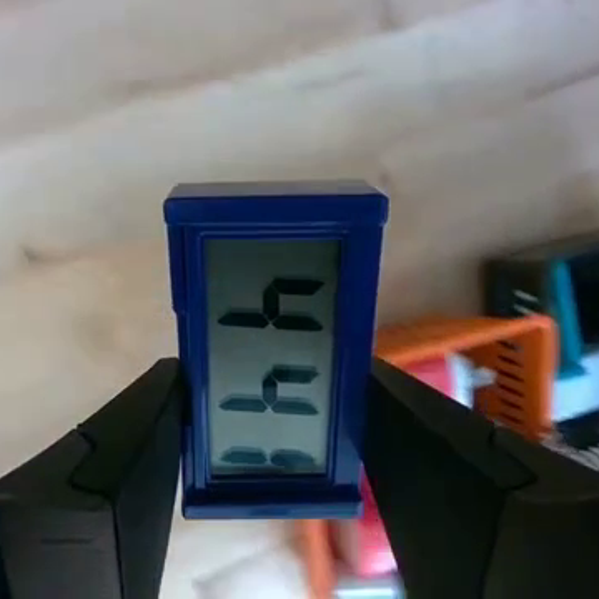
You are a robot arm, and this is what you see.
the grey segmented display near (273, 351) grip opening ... 2.2 cm
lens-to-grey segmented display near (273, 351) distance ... 9.6 cm
